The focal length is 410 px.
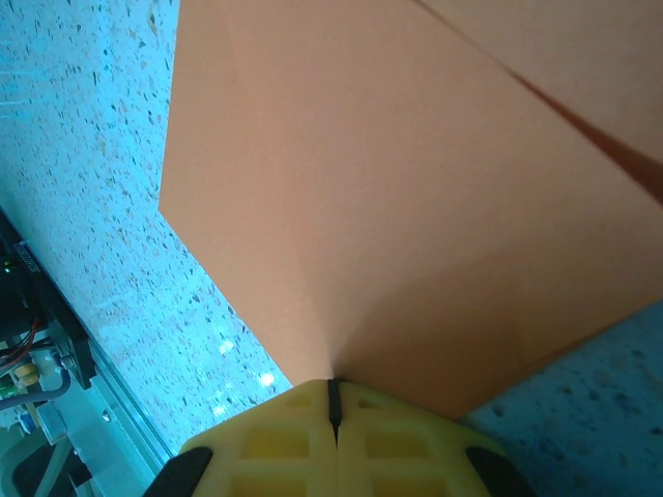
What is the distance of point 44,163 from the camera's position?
0.208 meters

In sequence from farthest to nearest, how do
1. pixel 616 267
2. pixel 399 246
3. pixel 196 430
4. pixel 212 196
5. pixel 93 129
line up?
1. pixel 196 430
2. pixel 93 129
3. pixel 212 196
4. pixel 399 246
5. pixel 616 267

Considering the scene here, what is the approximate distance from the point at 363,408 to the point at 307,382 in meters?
0.017

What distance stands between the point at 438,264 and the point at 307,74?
0.127 ft

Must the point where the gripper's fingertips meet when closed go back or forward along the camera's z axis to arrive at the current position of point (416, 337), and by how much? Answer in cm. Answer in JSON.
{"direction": "back", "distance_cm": 2.1}

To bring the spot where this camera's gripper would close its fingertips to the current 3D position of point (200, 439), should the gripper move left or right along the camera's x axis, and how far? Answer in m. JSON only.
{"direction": "left", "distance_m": 0.023}

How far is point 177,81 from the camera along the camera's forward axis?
0.096 meters

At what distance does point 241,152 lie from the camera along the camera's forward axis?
0.088m

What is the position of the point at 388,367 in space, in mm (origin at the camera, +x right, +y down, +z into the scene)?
(11, 22, 79)

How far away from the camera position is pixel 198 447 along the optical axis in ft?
0.205

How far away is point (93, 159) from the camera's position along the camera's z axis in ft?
0.507

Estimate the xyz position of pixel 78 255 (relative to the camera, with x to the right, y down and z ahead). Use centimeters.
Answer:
(-14.2, 0.1, 22.4)

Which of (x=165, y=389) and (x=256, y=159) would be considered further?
(x=165, y=389)

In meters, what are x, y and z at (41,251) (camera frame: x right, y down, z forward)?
(-0.216, -0.001, 0.297)

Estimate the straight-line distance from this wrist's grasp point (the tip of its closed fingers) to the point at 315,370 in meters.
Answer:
0.010

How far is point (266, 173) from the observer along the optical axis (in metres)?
0.085

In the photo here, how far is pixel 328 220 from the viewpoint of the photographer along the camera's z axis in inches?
3.02

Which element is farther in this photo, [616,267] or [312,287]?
[312,287]

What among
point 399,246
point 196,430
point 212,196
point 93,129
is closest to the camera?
point 399,246

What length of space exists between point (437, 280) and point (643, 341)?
27mm

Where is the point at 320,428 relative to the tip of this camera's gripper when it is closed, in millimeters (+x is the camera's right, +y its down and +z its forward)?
(-3, -5, -25)

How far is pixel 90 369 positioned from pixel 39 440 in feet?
4.869

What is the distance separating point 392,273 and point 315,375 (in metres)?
0.041

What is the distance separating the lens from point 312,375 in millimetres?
99

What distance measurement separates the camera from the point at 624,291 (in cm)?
4.7

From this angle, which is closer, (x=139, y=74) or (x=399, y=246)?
(x=399, y=246)
